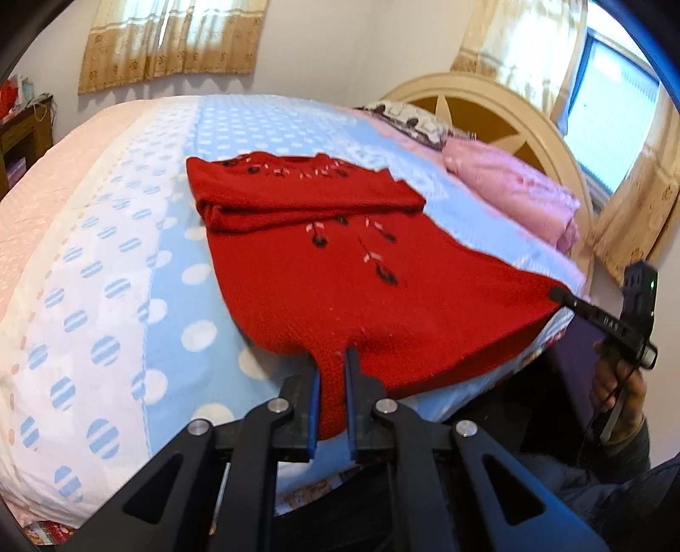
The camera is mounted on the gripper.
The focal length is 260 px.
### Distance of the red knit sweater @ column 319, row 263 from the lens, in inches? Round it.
10 inches.

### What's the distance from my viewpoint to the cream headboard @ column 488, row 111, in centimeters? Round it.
About 91 centimeters from the camera.

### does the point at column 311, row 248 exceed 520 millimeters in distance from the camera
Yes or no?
no

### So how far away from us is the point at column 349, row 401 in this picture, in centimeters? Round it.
I'd estimate 8 centimeters.

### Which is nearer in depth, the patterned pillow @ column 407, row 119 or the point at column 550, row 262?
The point at column 550, row 262 is closer.

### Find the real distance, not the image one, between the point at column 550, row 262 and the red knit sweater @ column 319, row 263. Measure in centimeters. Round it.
Around 56 centimeters.

